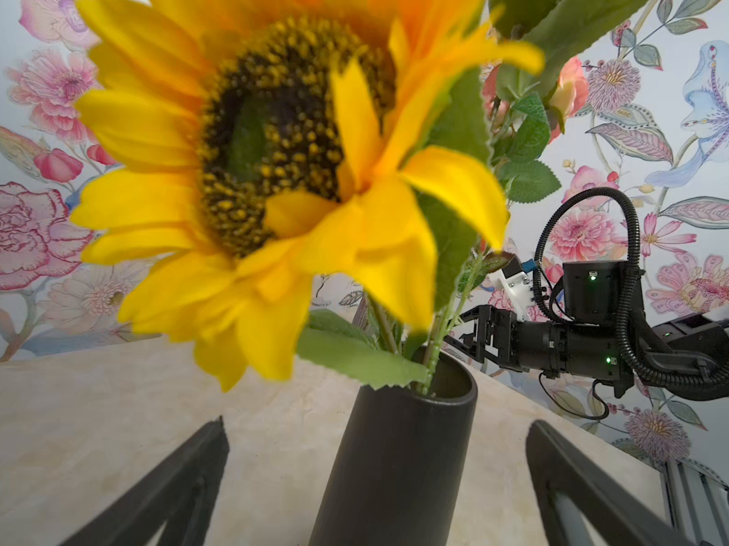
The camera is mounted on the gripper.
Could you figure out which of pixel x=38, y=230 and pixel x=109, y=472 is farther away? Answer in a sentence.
That would be pixel x=38, y=230.

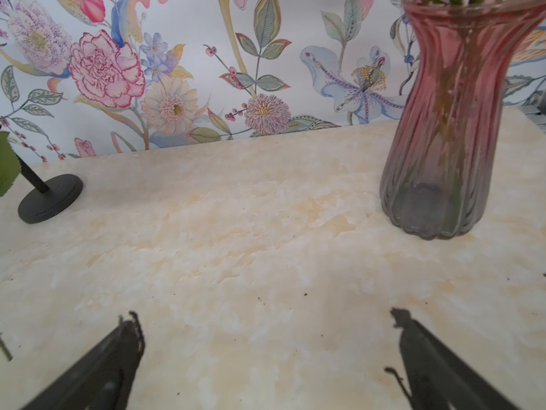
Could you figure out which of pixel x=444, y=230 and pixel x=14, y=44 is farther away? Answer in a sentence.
That would be pixel x=14, y=44.

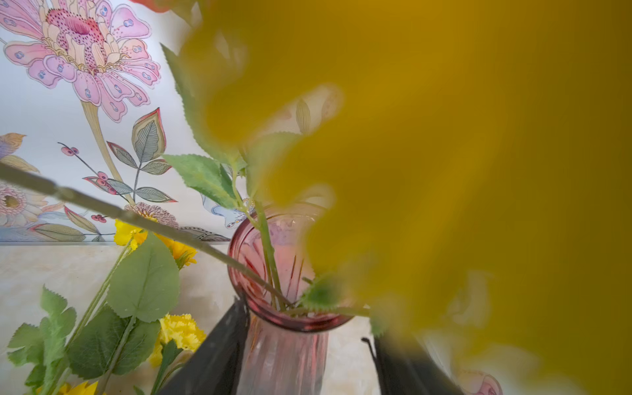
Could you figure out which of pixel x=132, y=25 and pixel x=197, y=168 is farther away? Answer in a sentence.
That would be pixel x=132, y=25.

